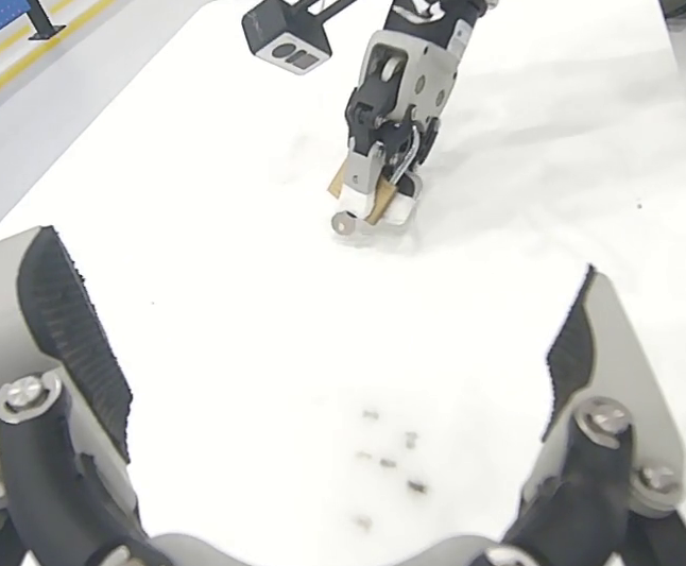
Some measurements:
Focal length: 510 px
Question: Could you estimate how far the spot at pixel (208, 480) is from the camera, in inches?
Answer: approximately 11 inches

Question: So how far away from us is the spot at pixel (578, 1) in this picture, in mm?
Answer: approximately 556 millimetres

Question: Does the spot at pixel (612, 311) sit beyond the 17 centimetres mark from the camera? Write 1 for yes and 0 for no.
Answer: 0

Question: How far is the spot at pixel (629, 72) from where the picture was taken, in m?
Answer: approximately 0.46 metres

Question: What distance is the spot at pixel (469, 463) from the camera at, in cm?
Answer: approximately 27 centimetres

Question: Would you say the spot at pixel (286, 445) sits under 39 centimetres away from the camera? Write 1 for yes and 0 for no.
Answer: 1

